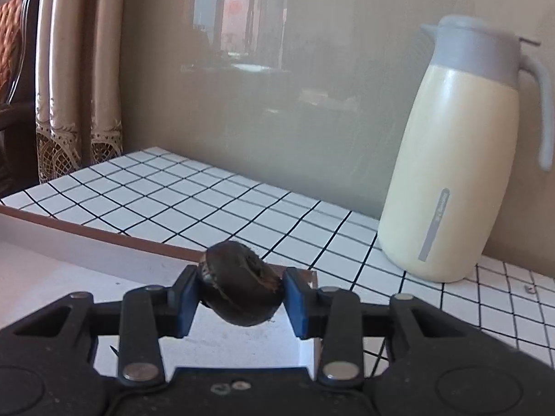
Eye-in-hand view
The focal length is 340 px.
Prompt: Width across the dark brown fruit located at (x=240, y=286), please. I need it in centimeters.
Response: 3.7 cm wide.

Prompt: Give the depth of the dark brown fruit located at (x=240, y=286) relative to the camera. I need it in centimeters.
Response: Close to 12.6 cm.

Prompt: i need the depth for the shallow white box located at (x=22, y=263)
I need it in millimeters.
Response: It's about 279 mm away.

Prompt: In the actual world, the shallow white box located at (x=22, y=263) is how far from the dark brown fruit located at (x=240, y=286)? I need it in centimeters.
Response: The distance is about 26.7 cm.

